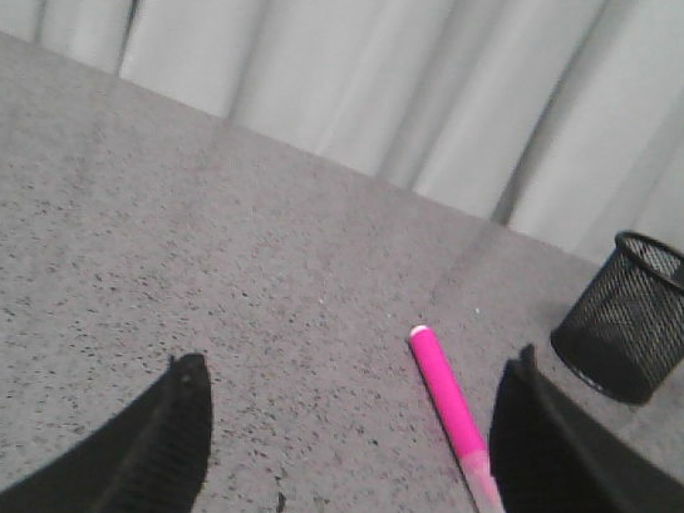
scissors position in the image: not in frame
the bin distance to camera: 41 centimetres
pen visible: yes
